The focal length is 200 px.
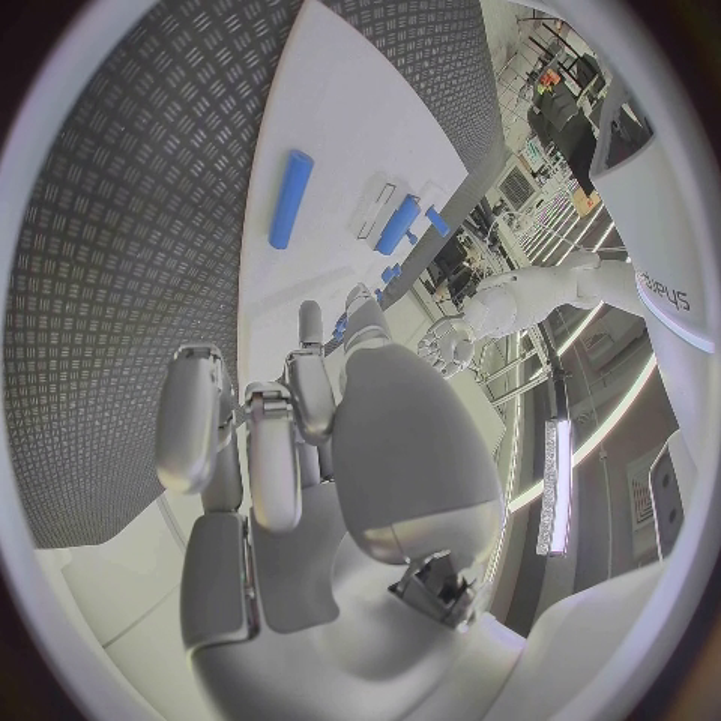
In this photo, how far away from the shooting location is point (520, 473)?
1.748 meters

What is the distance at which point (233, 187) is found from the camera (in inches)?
3.20

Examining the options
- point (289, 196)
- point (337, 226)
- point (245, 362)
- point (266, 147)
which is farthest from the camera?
point (245, 362)

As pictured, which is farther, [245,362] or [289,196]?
[245,362]

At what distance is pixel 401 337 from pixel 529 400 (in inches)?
93.00

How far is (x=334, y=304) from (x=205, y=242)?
0.232 metres

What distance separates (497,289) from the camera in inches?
13.79

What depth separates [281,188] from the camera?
0.323 ft

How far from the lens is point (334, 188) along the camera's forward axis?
0.433 feet

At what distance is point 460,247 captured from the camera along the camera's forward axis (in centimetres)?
153.9

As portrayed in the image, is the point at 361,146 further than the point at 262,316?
No

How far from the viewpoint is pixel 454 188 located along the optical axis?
0.936 ft

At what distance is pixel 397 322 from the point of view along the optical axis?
1.361 m

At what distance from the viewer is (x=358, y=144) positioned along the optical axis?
0.366ft

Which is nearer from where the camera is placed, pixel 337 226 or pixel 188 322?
pixel 188 322

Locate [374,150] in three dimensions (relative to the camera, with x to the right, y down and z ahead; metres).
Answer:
(0.016, -0.130, 0.125)

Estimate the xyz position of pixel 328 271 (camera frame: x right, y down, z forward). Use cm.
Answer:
(-3.0, -8.2, 22.5)

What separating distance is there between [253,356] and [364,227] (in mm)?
180

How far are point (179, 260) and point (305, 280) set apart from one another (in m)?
0.132

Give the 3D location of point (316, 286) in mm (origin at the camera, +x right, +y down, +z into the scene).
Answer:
(-45, -70, 232)

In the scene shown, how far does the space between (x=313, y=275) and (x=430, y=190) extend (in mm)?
194

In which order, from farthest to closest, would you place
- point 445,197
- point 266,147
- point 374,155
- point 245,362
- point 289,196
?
1. point 445,197
2. point 245,362
3. point 374,155
4. point 289,196
5. point 266,147

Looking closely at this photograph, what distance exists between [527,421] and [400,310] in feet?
7.520
